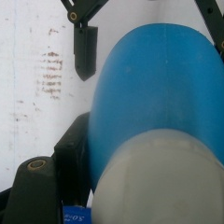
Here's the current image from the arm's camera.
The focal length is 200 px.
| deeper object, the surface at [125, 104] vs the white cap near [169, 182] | The surface at [125, 104]. |
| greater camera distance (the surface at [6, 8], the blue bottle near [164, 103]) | The surface at [6, 8]. |
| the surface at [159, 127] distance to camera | 3 inches. |
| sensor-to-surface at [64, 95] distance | 13 inches. |
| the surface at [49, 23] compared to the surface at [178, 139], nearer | The surface at [178, 139]. |
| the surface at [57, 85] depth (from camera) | 13 inches. |
